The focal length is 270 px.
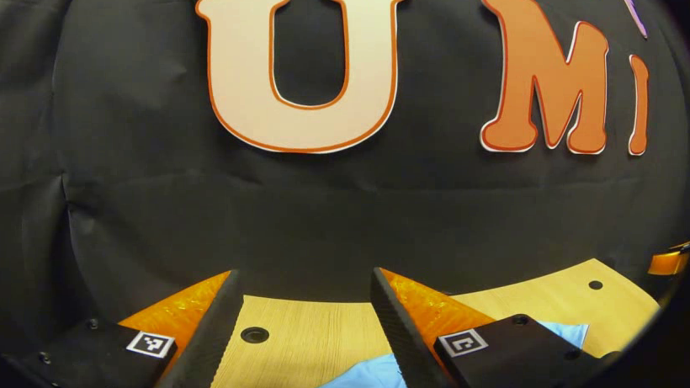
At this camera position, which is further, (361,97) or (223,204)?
(223,204)

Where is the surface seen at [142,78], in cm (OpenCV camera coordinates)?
(-34.7, -22.0, 32.7)

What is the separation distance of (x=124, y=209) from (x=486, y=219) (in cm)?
64.8

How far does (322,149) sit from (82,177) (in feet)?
1.423

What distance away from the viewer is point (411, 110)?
355mm

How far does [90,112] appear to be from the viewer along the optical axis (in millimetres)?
281

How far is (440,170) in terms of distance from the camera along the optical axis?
15.45 inches

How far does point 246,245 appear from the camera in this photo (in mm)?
461

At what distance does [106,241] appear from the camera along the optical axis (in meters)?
0.351

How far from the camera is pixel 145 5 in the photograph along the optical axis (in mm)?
272

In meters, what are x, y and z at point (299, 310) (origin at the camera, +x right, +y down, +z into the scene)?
(-0.085, 0.277, 0.505)

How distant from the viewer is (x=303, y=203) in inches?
16.64

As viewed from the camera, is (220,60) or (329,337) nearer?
(220,60)

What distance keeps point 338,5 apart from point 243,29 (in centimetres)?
14.9

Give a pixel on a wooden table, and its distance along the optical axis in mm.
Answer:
[290, 350], 393 mm

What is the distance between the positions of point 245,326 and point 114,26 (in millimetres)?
695

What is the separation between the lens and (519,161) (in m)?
0.382
